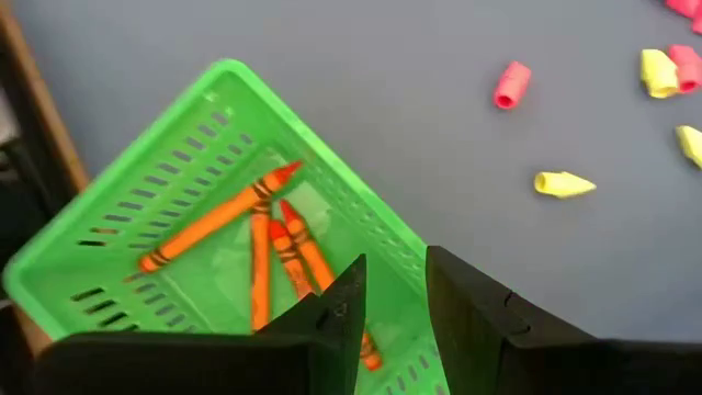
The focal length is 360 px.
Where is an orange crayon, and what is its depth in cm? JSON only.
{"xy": [259, 191], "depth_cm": 15.8}
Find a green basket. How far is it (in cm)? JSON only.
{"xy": [227, 133], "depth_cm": 15.0}
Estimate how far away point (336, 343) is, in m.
0.05
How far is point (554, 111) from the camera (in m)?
0.18
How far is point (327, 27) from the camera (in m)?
0.18
